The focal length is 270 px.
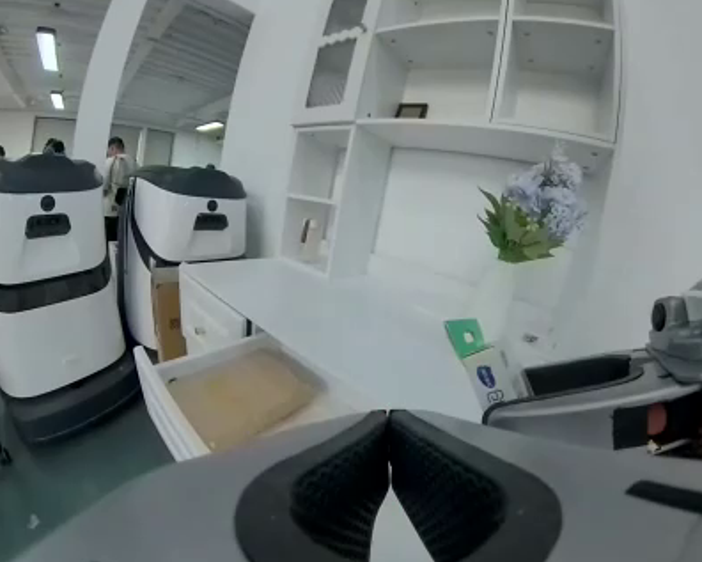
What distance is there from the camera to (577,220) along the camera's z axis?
0.297m

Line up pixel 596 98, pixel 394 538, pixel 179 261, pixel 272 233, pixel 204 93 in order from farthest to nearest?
pixel 204 93 > pixel 272 233 > pixel 179 261 > pixel 596 98 > pixel 394 538

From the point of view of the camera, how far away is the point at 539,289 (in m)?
0.687

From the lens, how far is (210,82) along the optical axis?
10.443 ft

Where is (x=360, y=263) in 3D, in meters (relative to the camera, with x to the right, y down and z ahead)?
(0.036, -0.068, 1.014)

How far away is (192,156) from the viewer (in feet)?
15.762

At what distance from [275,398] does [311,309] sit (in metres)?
0.253

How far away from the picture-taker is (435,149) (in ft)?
2.820

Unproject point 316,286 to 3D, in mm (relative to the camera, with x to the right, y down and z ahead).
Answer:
(-105, 16, 812)

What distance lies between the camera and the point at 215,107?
402.9cm

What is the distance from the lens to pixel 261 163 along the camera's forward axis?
4.750ft

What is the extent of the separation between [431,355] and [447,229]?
0.519m

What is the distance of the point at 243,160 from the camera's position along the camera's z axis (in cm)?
156.9

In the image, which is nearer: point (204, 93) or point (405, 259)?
point (405, 259)

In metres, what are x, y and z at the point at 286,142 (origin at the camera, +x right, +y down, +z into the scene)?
(-0.344, -0.713, 1.303)

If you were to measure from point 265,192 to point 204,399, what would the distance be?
4.151 feet

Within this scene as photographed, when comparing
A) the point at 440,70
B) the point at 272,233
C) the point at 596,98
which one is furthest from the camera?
the point at 272,233

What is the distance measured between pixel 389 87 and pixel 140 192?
1.113 metres

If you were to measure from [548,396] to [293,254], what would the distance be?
98.6 centimetres

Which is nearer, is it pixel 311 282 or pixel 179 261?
pixel 311 282

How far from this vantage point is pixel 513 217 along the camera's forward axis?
0.362 m

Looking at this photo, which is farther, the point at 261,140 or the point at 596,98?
the point at 261,140

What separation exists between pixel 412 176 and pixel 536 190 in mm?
660
